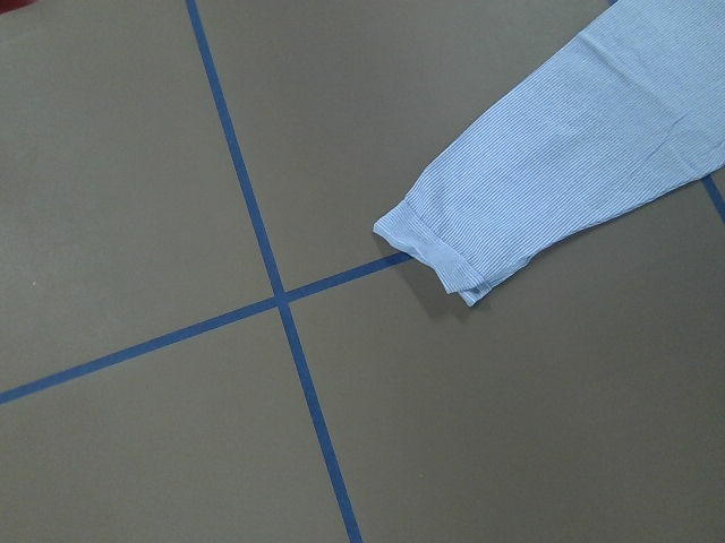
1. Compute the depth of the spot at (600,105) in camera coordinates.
Approx. 496 mm.
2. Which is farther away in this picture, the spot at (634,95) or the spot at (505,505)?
The spot at (634,95).
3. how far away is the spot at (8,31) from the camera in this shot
Approx. 559 mm.
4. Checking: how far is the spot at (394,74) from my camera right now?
Approx. 519 mm.
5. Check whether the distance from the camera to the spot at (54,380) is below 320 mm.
No.
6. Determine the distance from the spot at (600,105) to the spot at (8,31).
Approx. 615 mm.
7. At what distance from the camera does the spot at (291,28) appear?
Approx. 537 mm.
